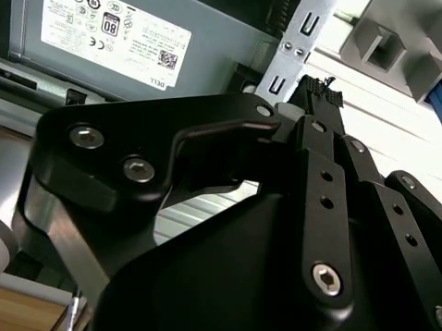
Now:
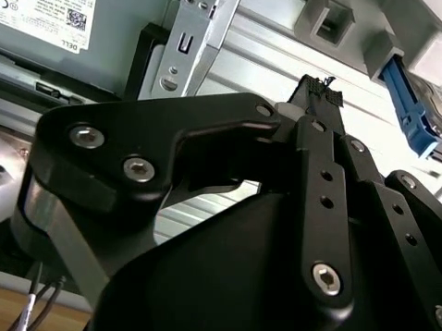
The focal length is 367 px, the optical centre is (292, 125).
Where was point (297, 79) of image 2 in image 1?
hidden
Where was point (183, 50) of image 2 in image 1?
[273, 91]
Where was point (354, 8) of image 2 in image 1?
[401, 34]
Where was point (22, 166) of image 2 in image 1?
hidden
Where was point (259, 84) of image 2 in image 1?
hidden
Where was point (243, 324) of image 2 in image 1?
on the gripper
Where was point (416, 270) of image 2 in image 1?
on the gripper
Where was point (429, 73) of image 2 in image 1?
out of view
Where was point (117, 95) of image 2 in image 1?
hidden
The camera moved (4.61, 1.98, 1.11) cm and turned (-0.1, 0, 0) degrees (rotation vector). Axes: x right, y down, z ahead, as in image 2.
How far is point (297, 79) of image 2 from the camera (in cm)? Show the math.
Match in image 1: hidden, so can't triangulate
Depth by eye ≈ 38.5 cm
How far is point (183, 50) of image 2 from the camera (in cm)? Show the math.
Match in image 1: (273, 91)
Lens distortion: small
With the camera's turn undone = (273, 91) rotated by (0.1, 0, 0) degrees = (273, 90)
Shift in x = 273 - 183 = 90 px
Pixels from centre = 273 - 292 = -19 px
Depth = (focal length * move right - pixels from centre * move ahead) / shift = (367 * 4.61 - (-19) * 1.11) / 90 = (1691.87 - (-21.09)) / 90 = 1712.96 / 90 = 19.0 cm
